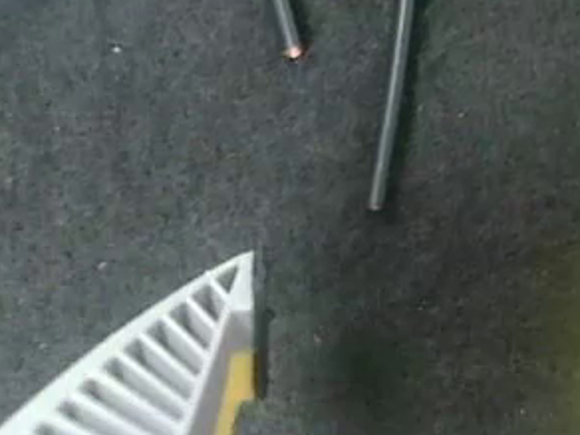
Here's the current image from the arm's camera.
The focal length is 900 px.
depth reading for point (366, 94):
0.14 metres
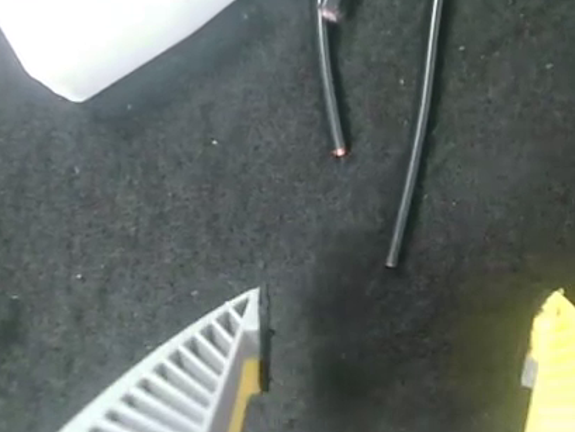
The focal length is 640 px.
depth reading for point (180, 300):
0.15 metres
